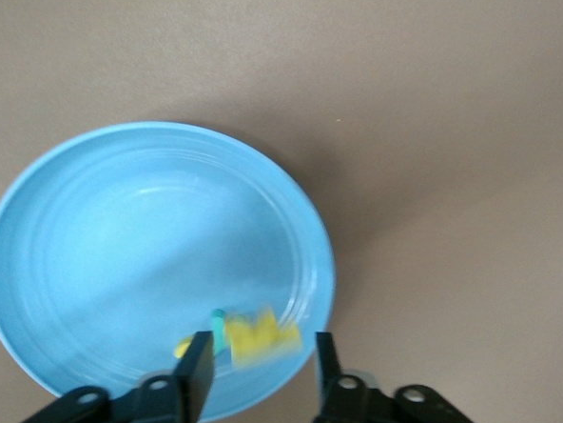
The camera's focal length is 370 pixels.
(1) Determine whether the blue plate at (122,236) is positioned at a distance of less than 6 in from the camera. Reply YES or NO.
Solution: NO
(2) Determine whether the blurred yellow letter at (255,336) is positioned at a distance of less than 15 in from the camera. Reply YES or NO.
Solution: YES
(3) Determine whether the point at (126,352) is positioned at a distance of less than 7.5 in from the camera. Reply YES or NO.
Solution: NO
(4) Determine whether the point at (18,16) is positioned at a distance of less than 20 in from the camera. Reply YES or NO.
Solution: YES
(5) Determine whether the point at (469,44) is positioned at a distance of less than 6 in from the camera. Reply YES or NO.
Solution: NO
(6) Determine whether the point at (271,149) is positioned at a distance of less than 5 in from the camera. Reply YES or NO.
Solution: NO
